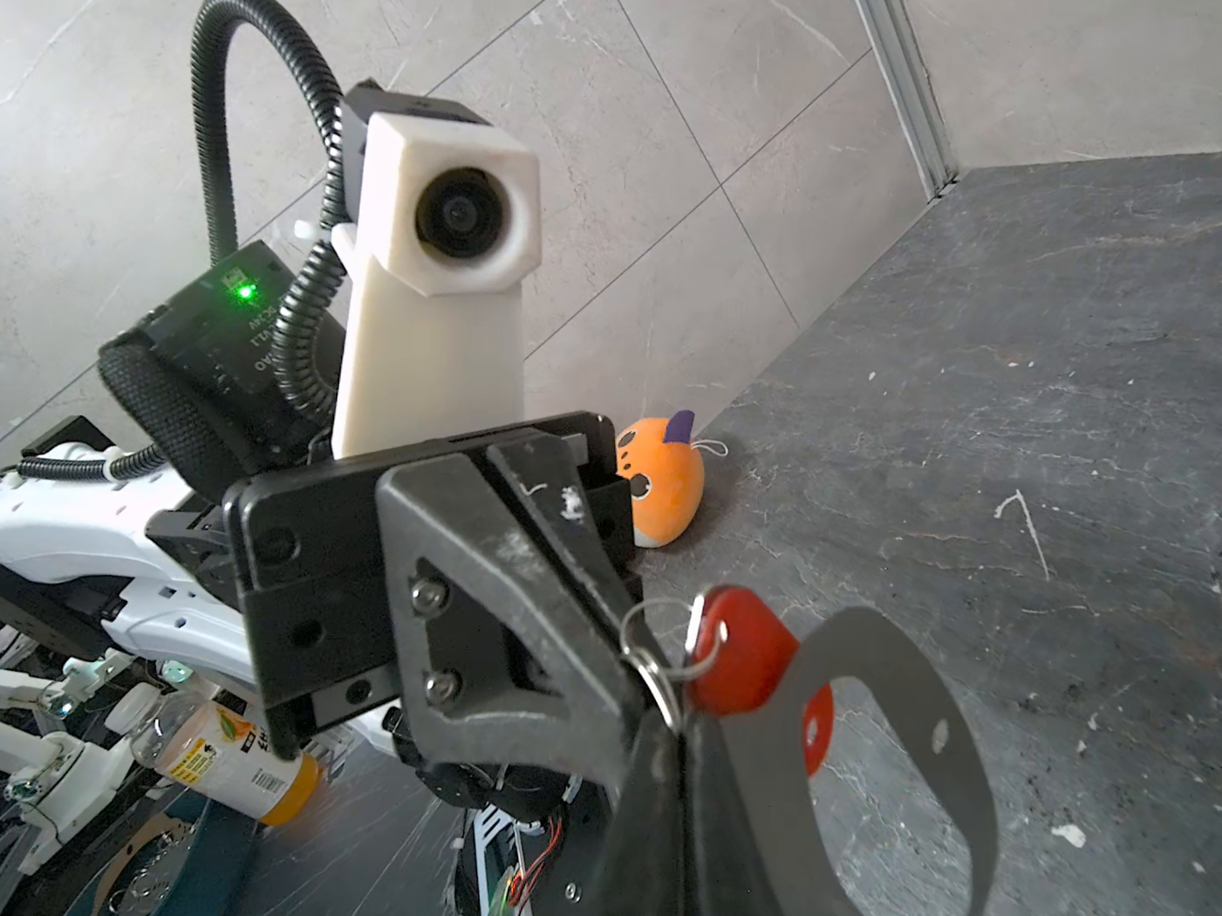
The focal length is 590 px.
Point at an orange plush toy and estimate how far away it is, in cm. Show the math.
Location: (660, 462)
Edges: (661, 419), (687, 525)
Span in the image = √((687 - 661)² + (525 - 419)²) = 109 px
Actual span ≈ 9.7 cm
Depth = focal length × actual span / span in the image = 590 × 9.7 / 109 = 52.5 cm
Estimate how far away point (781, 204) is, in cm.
76.6
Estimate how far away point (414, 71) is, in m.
0.576
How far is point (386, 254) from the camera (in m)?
0.124
